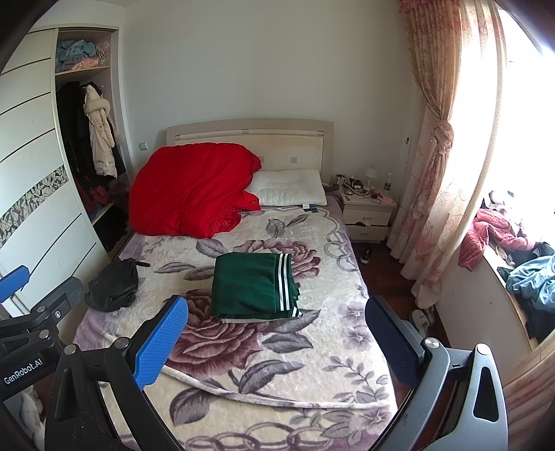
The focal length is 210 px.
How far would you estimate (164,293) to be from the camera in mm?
1273

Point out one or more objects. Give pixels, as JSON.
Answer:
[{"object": "pink garment", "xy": [492, 228]}, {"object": "blue-grey cloth", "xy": [534, 280]}]

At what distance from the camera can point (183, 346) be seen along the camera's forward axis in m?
0.996

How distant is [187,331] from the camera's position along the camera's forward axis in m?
1.077
